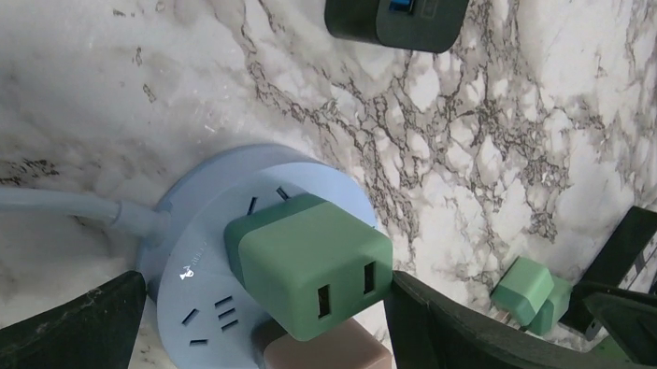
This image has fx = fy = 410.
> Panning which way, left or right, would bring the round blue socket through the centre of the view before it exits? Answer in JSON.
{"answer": "left"}
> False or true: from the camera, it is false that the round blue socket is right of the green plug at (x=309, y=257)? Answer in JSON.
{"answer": "true"}
